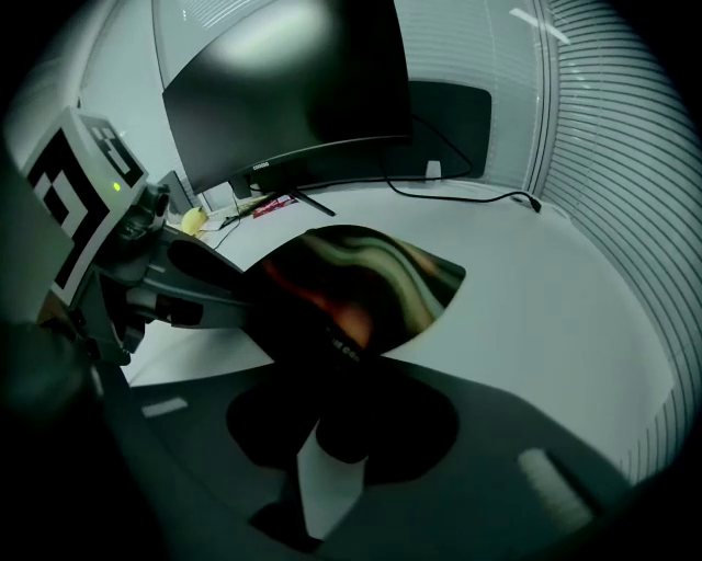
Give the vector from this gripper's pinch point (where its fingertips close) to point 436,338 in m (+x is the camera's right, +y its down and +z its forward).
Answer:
(0.074, -0.006, 0.011)

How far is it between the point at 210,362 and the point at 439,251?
0.285 meters

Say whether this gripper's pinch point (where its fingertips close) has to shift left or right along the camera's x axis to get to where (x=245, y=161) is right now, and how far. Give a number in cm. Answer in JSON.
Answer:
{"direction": "left", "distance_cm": 23.1}

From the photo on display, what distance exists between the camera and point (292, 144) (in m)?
0.258

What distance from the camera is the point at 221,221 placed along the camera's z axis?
0.367m

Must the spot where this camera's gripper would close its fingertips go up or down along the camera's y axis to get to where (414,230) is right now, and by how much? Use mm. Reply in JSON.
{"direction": "up", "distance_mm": 122}

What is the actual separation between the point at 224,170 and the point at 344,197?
31.6 cm

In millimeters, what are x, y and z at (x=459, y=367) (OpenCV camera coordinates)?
(77, 64, 97)

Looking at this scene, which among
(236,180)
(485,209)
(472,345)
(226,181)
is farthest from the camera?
(236,180)

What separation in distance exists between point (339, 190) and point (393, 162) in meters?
0.162

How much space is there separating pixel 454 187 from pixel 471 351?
0.415 m

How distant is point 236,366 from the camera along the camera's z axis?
0.125 meters

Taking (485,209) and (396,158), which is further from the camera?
(396,158)

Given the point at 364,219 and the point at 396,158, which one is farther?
the point at 396,158

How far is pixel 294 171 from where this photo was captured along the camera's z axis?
0.431 metres

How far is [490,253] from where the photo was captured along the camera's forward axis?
6.74 inches

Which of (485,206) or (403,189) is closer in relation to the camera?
(485,206)

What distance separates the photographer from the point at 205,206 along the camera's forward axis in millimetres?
566

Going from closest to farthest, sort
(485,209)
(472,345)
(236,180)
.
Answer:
(472,345) < (485,209) < (236,180)

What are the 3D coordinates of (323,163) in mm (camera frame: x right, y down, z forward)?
(-78, -324, 412)

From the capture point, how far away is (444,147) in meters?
0.314

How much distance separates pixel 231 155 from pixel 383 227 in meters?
0.385

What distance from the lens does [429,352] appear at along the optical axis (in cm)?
11.1

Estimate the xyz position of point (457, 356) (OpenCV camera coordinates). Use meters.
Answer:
(0.079, 0.058, 0.103)

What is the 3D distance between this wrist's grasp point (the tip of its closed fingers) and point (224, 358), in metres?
0.123

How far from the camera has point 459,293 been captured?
142 mm

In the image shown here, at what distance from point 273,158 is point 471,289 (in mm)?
406
